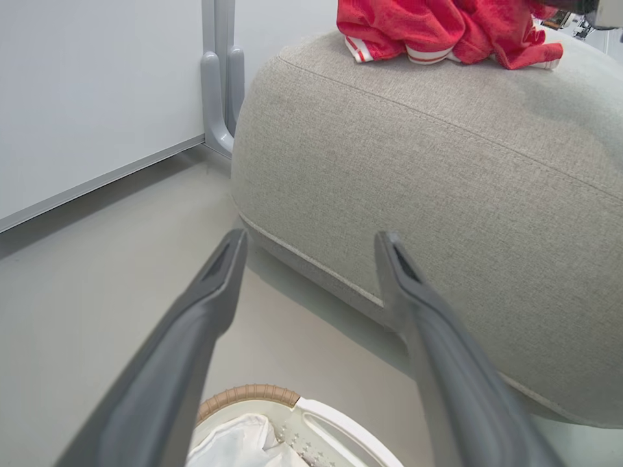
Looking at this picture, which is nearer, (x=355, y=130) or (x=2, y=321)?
(x=355, y=130)

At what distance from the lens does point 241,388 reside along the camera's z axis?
0.257 metres

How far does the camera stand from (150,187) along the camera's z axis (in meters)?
0.617

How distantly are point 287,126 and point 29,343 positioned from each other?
1.376ft

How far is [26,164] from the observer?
399mm

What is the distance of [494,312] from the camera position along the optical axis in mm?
308

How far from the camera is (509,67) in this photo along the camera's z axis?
0.322 m

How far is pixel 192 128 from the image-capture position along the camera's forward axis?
24.46 inches

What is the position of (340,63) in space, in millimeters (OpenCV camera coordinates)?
(30, -175, 317)

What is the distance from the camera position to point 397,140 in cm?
28.8

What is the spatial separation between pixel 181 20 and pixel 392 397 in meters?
0.647

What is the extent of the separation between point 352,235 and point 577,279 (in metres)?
0.200

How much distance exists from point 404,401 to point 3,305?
0.556 meters

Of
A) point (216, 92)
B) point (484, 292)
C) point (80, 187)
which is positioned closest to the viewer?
point (484, 292)

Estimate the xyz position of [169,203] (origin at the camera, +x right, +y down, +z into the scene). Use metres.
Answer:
(-0.273, -0.059, 0.595)

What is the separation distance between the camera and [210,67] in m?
0.562

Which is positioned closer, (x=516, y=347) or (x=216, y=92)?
(x=516, y=347)

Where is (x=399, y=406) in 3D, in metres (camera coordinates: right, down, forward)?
(0.115, 0.225, 0.415)

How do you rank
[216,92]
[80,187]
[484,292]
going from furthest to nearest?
1. [216,92]
2. [80,187]
3. [484,292]

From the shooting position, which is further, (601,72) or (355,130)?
(601,72)

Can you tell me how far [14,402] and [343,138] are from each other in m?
0.465

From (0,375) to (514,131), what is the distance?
603mm

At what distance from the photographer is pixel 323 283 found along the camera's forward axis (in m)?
0.439
